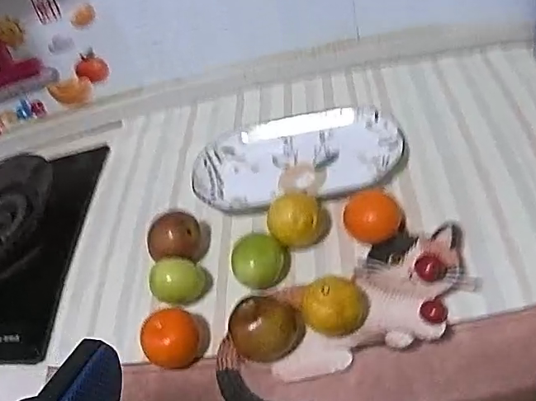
how far away is the bare plate near (x=328, y=153) from the camera in this shot
No need to be exact.

about 68 centimeters

Determine whether the brownish fruit near (x=263, y=323) is wider than 4.2 centimeters. Return a boolean.

true

From this photo, how wide is the yellow lemon near (x=333, y=301)? No need to be exact.

about 6 centimeters

